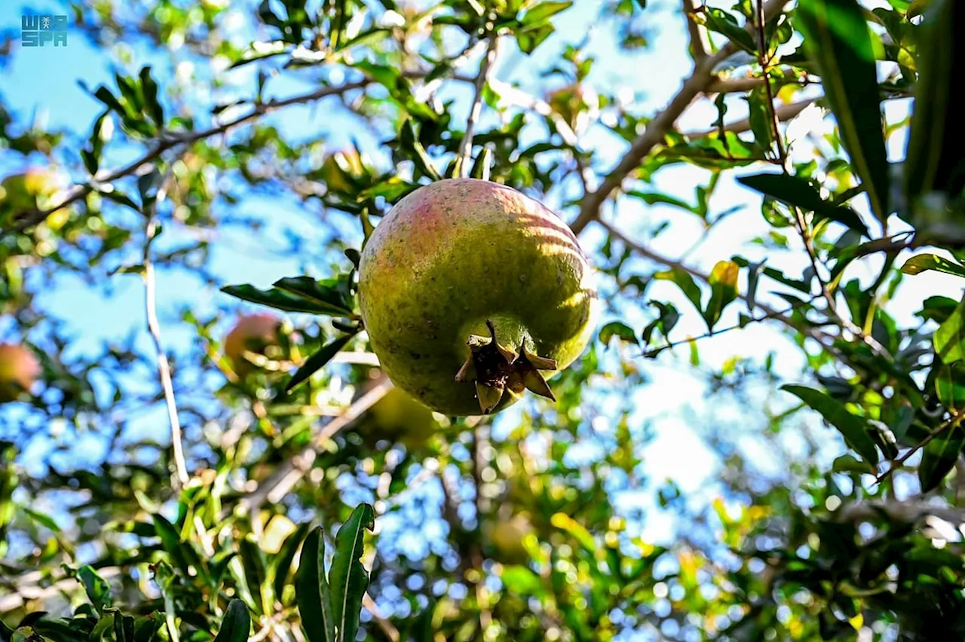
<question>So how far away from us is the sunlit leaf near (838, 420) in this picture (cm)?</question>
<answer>35.7 centimetres.</answer>
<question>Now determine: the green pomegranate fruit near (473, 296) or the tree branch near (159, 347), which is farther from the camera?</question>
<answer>The tree branch.</answer>
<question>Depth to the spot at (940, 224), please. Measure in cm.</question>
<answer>21.3 centimetres.</answer>
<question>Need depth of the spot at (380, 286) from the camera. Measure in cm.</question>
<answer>34.0 centimetres.</answer>
